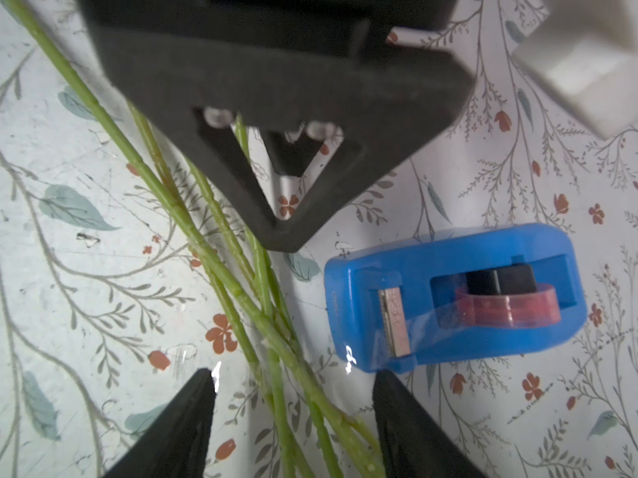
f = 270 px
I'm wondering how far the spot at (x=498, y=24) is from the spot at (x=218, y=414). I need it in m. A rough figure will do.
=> 0.32
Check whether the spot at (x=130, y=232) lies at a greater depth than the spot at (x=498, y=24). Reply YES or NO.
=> NO
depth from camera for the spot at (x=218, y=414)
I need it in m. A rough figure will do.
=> 0.12
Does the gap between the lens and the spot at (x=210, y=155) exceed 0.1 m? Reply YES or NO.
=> NO
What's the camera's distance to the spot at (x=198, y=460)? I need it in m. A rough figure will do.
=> 0.08
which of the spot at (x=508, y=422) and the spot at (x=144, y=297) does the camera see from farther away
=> spot at (x=508, y=422)
